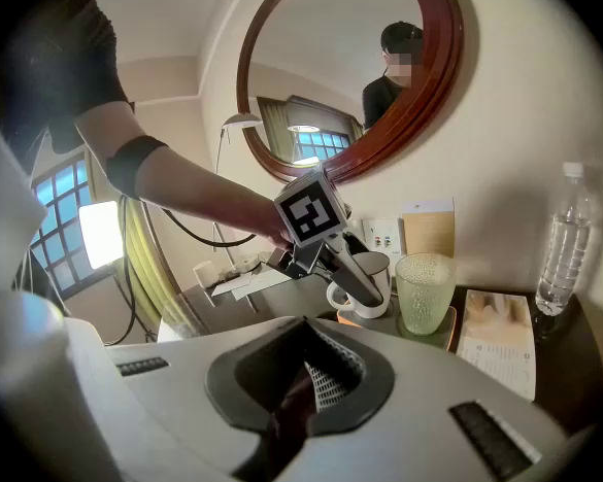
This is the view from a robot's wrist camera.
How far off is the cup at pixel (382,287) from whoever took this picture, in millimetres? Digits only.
200
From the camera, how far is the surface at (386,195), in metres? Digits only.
0.296
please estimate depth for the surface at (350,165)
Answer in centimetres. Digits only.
30.7
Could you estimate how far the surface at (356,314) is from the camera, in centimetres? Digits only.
24.9
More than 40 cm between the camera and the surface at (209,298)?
yes
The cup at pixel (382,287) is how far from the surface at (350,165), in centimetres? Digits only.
25.5
